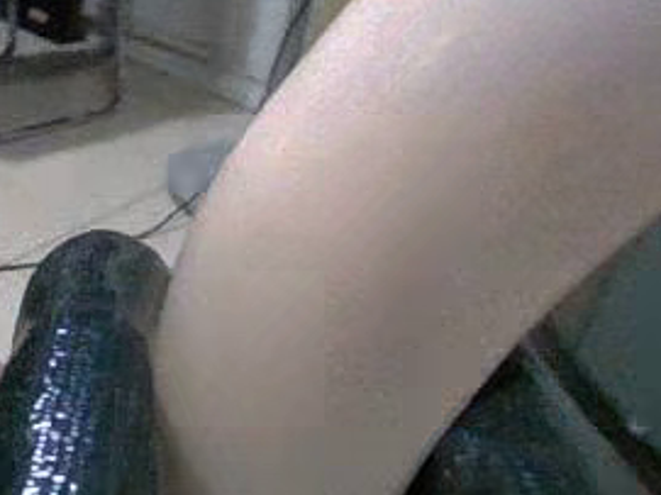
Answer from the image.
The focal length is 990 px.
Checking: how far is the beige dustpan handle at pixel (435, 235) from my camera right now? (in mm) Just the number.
60
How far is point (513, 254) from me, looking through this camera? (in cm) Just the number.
6.3
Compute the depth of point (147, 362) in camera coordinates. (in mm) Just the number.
69
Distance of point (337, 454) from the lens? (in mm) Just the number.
68
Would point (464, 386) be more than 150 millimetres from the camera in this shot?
Nope.
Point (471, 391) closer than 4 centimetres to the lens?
Nope.
